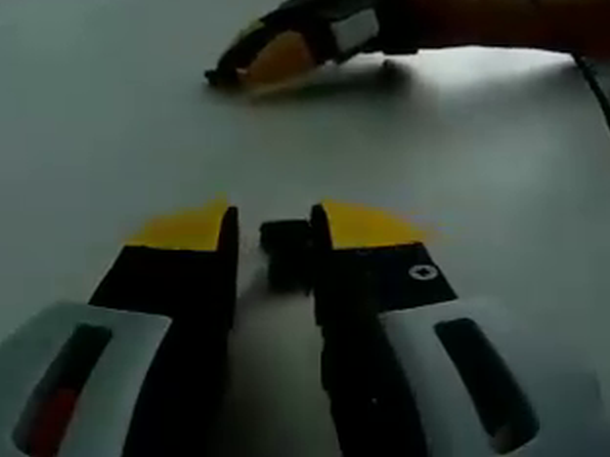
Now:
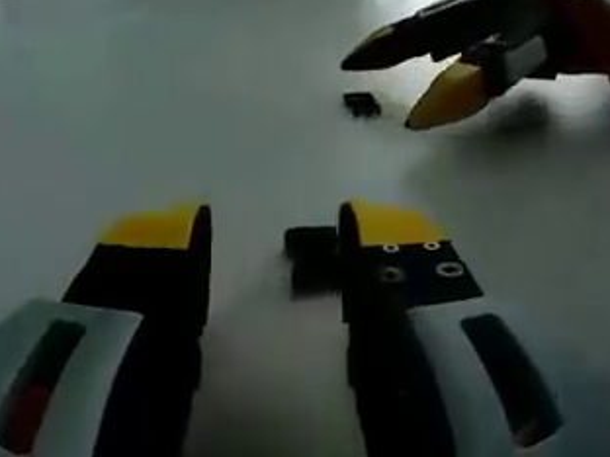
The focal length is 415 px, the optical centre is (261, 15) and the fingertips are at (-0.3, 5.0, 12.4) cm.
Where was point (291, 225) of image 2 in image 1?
[266, 219]
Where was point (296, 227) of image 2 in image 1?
[270, 221]
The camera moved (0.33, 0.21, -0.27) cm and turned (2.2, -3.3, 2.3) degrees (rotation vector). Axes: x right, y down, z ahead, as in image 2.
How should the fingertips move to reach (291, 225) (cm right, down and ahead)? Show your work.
Match in image 1: (266, 219)
Lens distortion: too large to triangulate
Depth by eye ≈ 15.3 cm
Right of the camera ≈ 1.2 cm
Down from the camera ≈ 8.5 cm
Offset = (right, down, depth) - fingertips = (1.2, 8.5, 15.3) - (-0.3, 5.0, 12.4) = (1.5, 3.5, 2.9) cm
Between the fingers? no
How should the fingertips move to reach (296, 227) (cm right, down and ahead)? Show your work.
Match in image 1: (270, 221)
Lens distortion: too large to triangulate
Depth by eye ≈ 13.9 cm
Right of the camera ≈ 1.3 cm
Down from the camera ≈ 7.9 cm
Offset = (right, down, depth) - fingertips = (1.3, 7.9, 13.9) - (-0.3, 5.0, 12.4) = (1.6, 2.9, 1.5) cm
Between the fingers? no
